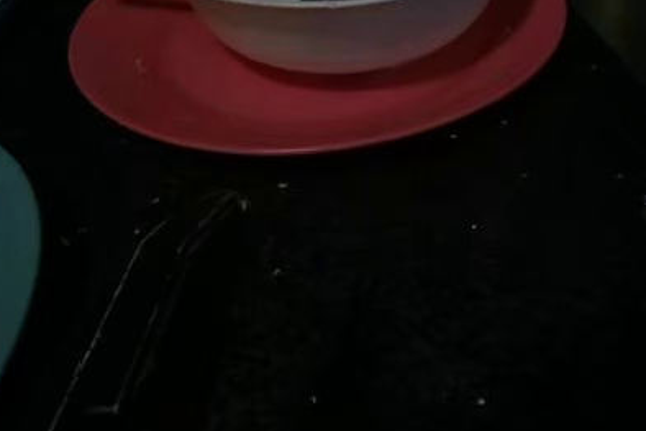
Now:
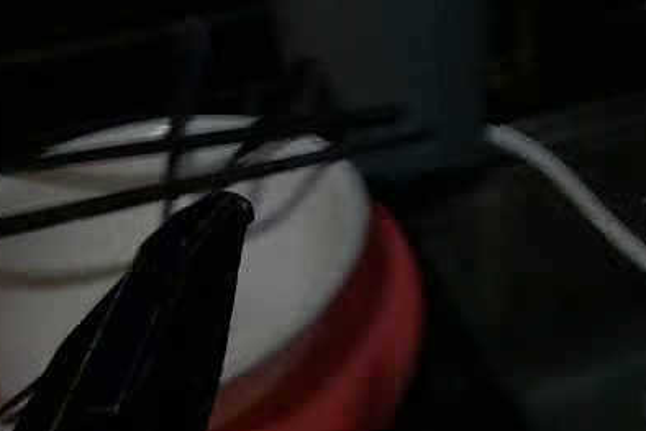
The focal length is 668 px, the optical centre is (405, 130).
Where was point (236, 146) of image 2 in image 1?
out of view
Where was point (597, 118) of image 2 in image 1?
out of view
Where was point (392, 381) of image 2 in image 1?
[552, 49]
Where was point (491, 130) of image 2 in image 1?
out of view
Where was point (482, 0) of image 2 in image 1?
out of view
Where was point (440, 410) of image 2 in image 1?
[584, 88]
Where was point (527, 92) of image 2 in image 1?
out of view
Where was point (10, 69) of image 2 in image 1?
out of view
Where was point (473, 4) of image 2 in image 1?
out of view
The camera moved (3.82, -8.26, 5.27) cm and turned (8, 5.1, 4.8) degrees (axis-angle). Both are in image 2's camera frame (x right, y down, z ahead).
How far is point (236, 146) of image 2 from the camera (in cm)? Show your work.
In image 1: out of view, so can't triangulate
Depth by eye ≈ 28.9 cm
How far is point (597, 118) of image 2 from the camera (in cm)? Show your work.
In image 1: out of view, so can't triangulate
Depth by eye ≈ 43.9 cm
